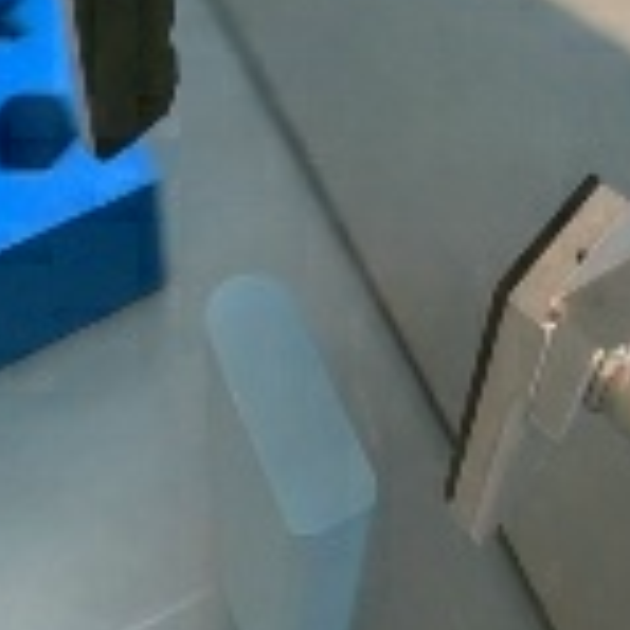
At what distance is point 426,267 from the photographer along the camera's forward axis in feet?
1.217

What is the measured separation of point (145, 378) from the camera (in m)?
0.360

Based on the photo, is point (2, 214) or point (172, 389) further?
point (172, 389)

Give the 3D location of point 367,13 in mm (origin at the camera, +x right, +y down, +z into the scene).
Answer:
(25, -109, 419)

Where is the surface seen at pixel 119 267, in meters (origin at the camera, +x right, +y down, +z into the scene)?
(-0.087, -0.016, 0.364)

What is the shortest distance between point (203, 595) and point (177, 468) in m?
0.046

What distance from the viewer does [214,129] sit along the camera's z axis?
446 mm

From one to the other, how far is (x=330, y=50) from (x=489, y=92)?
0.316ft

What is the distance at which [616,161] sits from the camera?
1.068 ft

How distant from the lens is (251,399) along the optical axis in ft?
0.562

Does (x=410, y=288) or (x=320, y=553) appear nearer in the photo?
(x=320, y=553)

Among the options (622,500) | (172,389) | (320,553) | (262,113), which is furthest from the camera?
(262,113)

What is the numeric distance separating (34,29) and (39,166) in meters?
0.049

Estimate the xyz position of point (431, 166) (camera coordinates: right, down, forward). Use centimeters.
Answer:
(5.1, -4.8, 37.9)

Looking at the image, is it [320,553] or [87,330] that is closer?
[320,553]

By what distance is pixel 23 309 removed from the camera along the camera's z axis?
13.60 inches

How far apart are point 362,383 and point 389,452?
0.029 m

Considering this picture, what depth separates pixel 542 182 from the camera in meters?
0.342

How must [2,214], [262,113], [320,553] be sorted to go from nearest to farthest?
[320,553]
[2,214]
[262,113]

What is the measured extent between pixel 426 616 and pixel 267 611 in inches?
5.53

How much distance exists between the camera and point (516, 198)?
1.145ft

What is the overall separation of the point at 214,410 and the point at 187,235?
225 millimetres

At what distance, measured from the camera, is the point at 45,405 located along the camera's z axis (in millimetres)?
348
